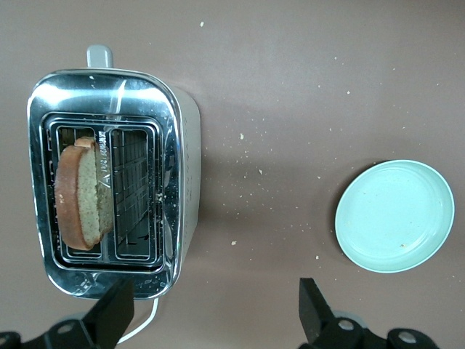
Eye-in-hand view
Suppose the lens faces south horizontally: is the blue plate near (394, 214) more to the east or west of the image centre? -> west
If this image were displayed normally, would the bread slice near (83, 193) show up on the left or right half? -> left
